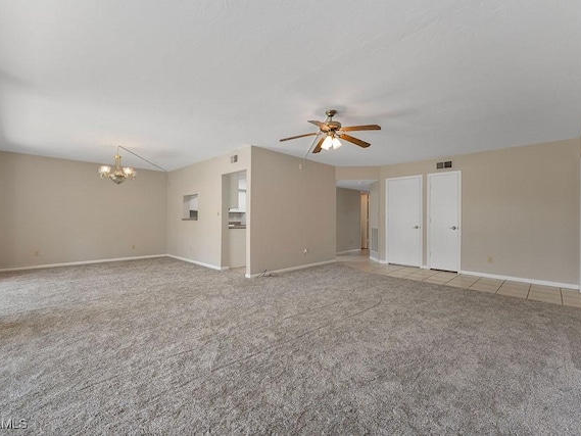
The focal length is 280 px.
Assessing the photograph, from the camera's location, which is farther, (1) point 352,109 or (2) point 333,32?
(1) point 352,109

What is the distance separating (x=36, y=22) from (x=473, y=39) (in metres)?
3.17

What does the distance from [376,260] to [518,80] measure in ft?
17.4

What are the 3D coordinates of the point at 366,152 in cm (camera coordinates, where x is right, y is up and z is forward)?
(153, 133, 577)

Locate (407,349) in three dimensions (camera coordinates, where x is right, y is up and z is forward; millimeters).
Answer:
(1004, -1129, 2444)

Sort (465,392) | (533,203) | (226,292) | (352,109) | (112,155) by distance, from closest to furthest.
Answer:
(465,392), (352,109), (226,292), (533,203), (112,155)

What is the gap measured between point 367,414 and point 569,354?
6.77 ft

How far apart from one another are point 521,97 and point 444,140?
1729 millimetres

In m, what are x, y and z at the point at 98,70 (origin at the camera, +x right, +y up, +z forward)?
(-1.80, 1.38, 2.59)

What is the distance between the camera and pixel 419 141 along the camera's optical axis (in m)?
4.96

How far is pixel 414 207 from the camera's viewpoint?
670cm

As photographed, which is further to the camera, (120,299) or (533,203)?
(533,203)

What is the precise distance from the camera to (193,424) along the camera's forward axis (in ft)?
4.96

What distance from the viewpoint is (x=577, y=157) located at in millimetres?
4688

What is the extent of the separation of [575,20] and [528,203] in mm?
4088

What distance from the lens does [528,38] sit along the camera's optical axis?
7.00ft

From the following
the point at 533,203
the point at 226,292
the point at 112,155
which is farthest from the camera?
the point at 112,155

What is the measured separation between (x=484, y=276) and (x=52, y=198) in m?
9.44

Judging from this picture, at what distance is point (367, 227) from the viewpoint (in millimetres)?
10475

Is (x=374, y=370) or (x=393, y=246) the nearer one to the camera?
(x=374, y=370)

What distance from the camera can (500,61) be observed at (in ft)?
8.06

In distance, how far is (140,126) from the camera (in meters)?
4.17

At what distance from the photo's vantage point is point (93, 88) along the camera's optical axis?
2932mm
